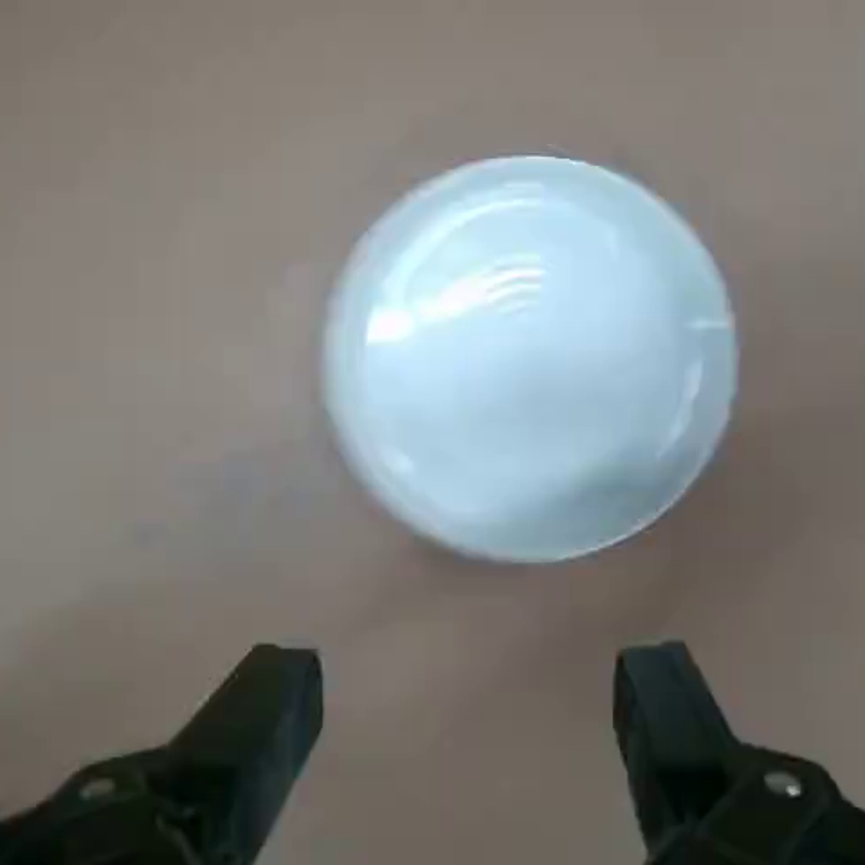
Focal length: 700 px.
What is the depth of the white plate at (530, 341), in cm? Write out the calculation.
Actual span ≈ 19.2 cm
Edge pixels: (323, 359), (736, 359)
Apparent span = 736 - 323 = 413 px
Depth = focal length * actual span / apparent span = 700 * 19.2 / 413 = 32.5 cm
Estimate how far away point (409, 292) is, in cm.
32.8
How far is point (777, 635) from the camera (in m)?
0.355
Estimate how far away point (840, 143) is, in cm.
31.9
